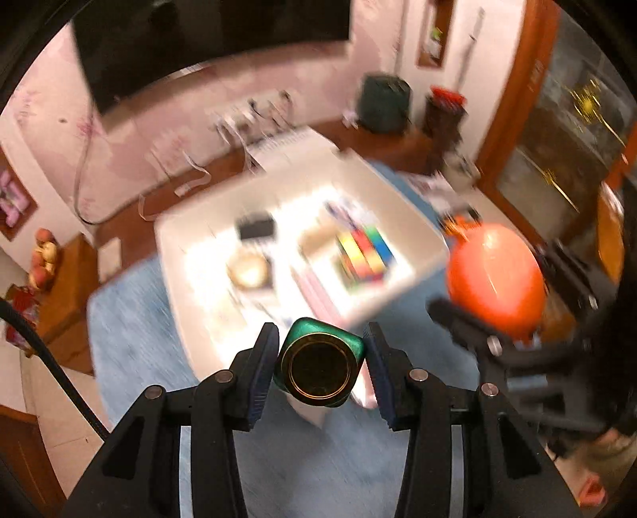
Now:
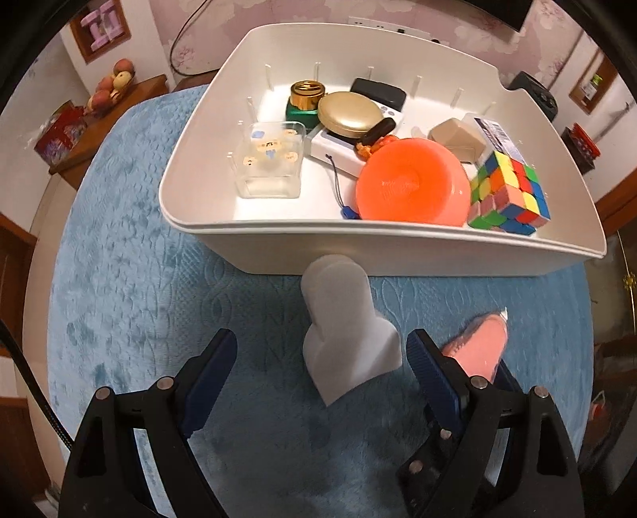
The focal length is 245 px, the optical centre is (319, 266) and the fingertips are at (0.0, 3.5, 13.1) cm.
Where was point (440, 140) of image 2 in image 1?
[305, 248]
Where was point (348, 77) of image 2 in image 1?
[230, 218]
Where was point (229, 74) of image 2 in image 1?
[170, 273]
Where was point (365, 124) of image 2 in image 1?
[259, 277]
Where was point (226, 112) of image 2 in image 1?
[191, 307]
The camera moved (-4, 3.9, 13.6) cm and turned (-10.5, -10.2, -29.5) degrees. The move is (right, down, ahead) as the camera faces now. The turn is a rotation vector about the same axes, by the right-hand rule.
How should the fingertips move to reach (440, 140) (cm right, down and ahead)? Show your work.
Same point in image 1: (305, 248)
Lens distortion: too large to triangulate
Depth by eye: about 17.7 cm
Right of the camera: about 10.8 cm
Down from the camera: about -11.2 cm
Offset = (right, down, depth) - fingertips = (10.8, -11.2, 17.7) - (0.0, 3.5, 13.1) = (10.8, -14.7, 4.6) cm
Between the fingers? no
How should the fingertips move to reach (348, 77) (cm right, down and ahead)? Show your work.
Same point in image 1: (230, 218)
Lens distortion: too large to triangulate
Depth by eye: about 21.5 cm
Right of the camera: about 3.3 cm
Down from the camera: about -21.3 cm
Offset = (right, down, depth) - fingertips = (3.3, -21.3, 21.5) - (0.0, 3.5, 13.1) = (3.3, -24.8, 8.4) cm
Between the fingers? no
